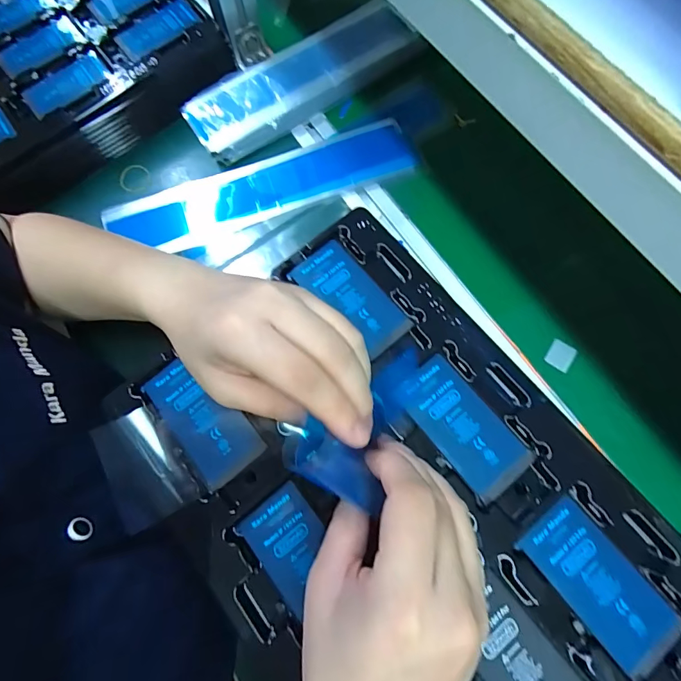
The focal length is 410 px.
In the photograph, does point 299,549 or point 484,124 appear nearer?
point 299,549

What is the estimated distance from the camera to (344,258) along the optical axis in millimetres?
289

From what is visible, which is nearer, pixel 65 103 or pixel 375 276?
pixel 375 276

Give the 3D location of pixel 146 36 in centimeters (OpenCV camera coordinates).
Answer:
(-20.3, -31.9, 38.6)

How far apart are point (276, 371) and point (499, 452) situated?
0.159 metres

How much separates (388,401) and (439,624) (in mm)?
123

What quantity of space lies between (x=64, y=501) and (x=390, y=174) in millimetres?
373

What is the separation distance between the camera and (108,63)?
0.385 metres

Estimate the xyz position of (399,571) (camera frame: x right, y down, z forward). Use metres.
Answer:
(0.022, 0.087, 0.165)

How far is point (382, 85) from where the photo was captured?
1.382 feet

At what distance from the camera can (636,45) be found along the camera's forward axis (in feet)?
0.627

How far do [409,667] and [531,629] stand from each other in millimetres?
125

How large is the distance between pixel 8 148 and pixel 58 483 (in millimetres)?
347

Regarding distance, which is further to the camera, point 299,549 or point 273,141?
point 273,141

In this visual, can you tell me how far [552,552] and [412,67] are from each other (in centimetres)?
45.5

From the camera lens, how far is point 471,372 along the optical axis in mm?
271

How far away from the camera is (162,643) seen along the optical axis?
0.755ft

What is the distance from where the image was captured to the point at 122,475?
24.5 cm

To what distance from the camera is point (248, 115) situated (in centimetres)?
39.3

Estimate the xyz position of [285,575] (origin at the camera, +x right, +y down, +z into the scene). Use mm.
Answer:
(-33, 136, 252)

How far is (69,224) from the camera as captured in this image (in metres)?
0.310

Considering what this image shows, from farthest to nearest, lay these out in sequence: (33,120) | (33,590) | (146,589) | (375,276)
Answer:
(33,120), (375,276), (146,589), (33,590)

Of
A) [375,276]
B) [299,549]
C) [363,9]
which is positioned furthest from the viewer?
[363,9]
